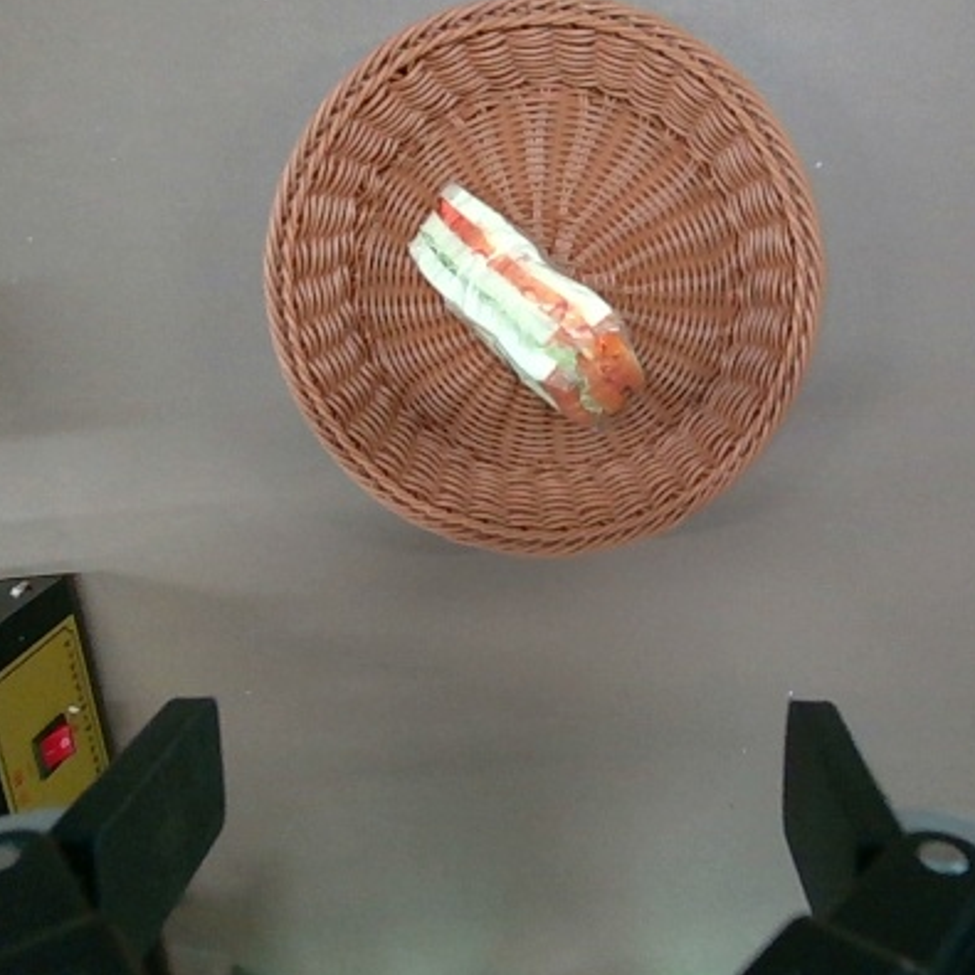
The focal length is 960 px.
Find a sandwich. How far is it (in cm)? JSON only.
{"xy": [519, 297], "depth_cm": 45.0}
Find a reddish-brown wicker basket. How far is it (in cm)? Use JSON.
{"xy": [356, 371], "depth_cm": 54.3}
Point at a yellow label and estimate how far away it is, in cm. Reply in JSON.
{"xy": [28, 709], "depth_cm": 53.0}
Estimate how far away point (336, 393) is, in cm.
52.7
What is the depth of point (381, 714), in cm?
61.6
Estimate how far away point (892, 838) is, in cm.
11.1
